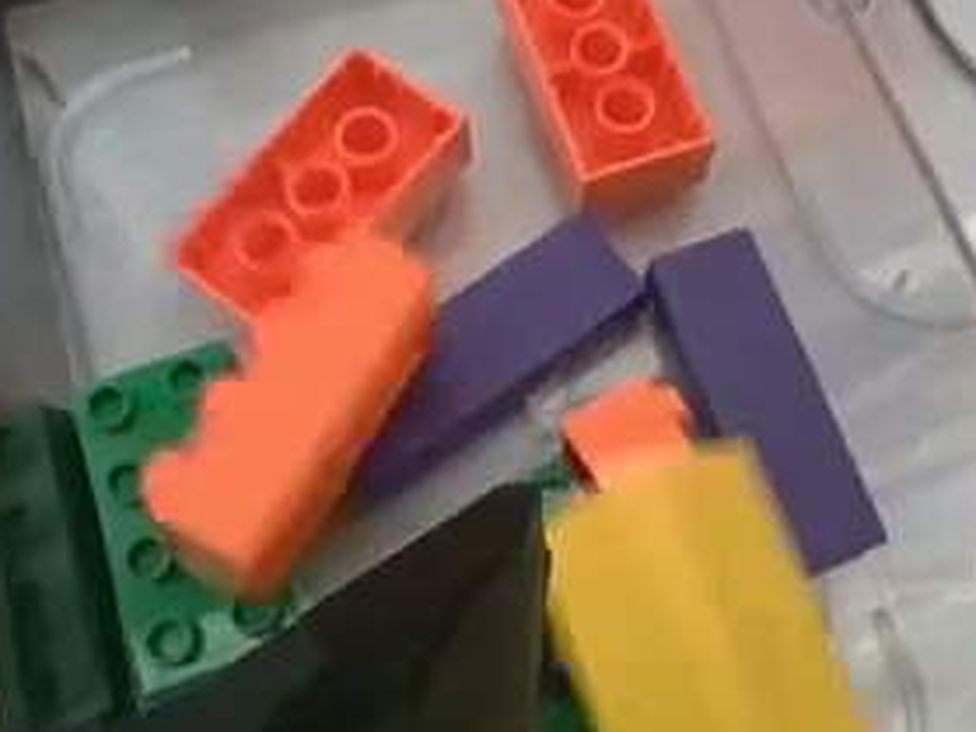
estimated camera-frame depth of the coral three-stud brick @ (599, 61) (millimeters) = 267
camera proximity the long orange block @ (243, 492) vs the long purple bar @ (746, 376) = long orange block
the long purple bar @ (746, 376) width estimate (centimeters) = 2.6
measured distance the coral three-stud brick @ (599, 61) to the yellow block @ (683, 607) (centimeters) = 14.1
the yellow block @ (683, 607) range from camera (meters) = 0.179
